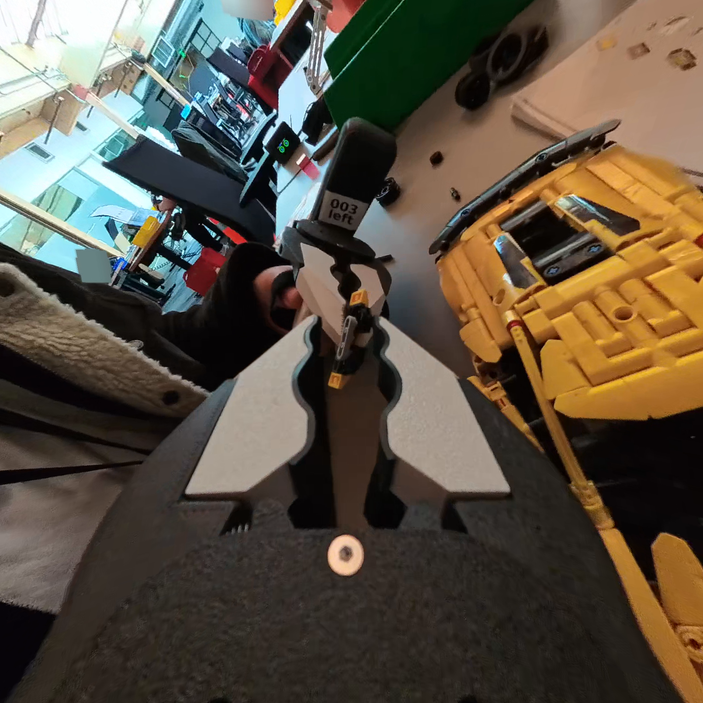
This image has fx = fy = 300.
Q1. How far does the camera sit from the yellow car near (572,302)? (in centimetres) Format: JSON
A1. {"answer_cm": 12.2}

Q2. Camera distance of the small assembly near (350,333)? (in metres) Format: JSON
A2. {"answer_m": 0.154}

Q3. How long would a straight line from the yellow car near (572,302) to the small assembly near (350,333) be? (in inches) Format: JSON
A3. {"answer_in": 3.8}

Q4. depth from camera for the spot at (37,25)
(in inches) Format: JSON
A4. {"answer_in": 150.6}

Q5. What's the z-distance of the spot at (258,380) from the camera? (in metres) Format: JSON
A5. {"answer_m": 0.094}

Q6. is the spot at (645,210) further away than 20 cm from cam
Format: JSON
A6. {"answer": false}

